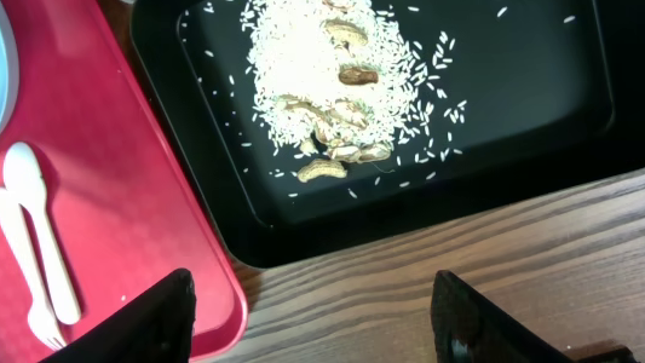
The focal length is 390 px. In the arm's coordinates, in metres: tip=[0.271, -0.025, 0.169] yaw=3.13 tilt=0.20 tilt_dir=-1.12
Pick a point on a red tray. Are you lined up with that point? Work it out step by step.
Red tray: at (134, 231)
Where the gripper would land: (336, 132)
Gap right in the picture ~ -0.155 m
Gap up in the picture ~ -0.085 m
Picture right, in the arm's axes = (cos(yaw), sin(yaw)) = (cos(3.13), sin(3.13)) = (-1.000, 0.012)
Picture up, in the arm's axes = (-sin(yaw), cos(yaw)) = (-0.012, -1.000)
Move = gap right * picture right + gap up * picture up = -0.155 * (-1.000, 0.012) + (-0.085) * (-0.012, -1.000) = (0.156, 0.083) m
New position = tip + move = (0.271, -0.025) + (0.156, 0.083) = (0.427, 0.058) m
Distance to move = sqrt(0.156**2 + 0.083**2) = 0.177 m
Lined up (within 0.02 m)? 0.177 >= 0.02, so no
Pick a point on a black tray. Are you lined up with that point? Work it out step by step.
Black tray: at (566, 85)
Where the gripper would land: (336, 132)
Gap right in the picture ~ 0.141 m
Gap up in the picture ~ 0.033 m
Picture right, in the arm's axes = (cos(yaw), sin(yaw)) = (cos(3.13), sin(3.13)) = (-1.000, 0.012)
Picture up, in the arm's axes = (-sin(yaw), cos(yaw)) = (-0.012, -1.000)
Move = gap right * picture right + gap up * picture up = 0.141 * (-1.000, 0.012) + 0.033 * (-0.012, -1.000) = (-0.141, -0.031) m
New position = tip + move = (0.271, -0.025) + (-0.141, -0.031) = (0.130, -0.056) m
Distance to move = sqrt((-0.141)**2 + (-0.031)**2) = 0.144 m
Lined up (within 0.02 m)? 0.144 >= 0.02, so no
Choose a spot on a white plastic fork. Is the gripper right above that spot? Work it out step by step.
White plastic fork: at (42, 322)
Where the gripper would land: (336, 132)
Gap right in the picture ~ -0.248 m
Gap up in the picture ~ -0.175 m
Picture right, in the arm's axes = (cos(yaw), sin(yaw)) = (cos(3.13), sin(3.13)) = (-1.000, 0.012)
Picture up, in the arm's axes = (-sin(yaw), cos(yaw)) = (-0.012, -1.000)
Move = gap right * picture right + gap up * picture up = -0.248 * (-1.000, 0.012) + (-0.175) * (-0.012, -1.000) = (0.250, 0.172) m
New position = tip + move = (0.271, -0.025) + (0.250, 0.172) = (0.521, 0.147) m
Distance to move = sqrt(0.250**2 + 0.172**2) = 0.303 m
Lined up (within 0.02 m)? 0.303 >= 0.02, so no
